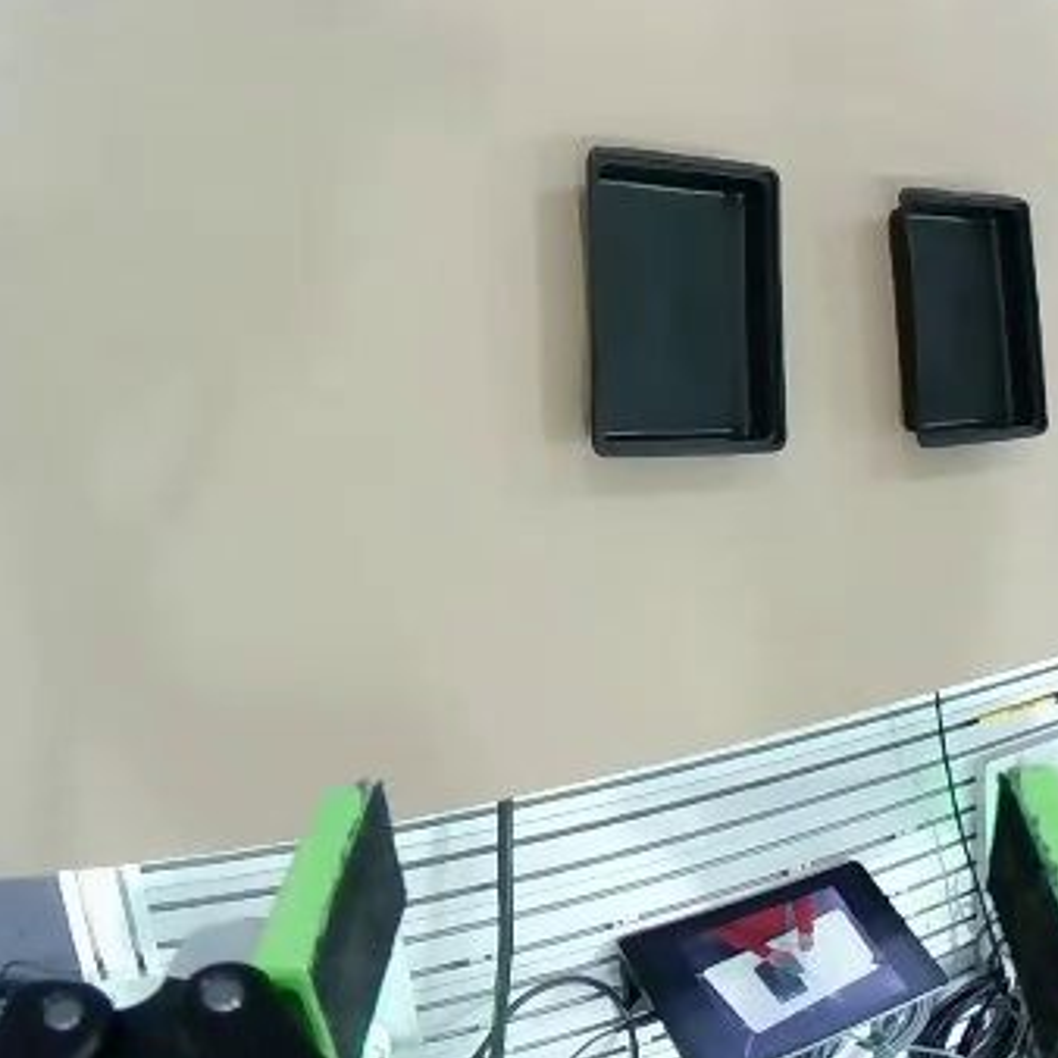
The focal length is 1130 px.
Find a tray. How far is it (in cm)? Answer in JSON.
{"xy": [677, 230], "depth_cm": 72.6}
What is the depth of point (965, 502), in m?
0.861
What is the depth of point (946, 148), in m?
0.854
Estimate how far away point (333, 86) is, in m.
0.609
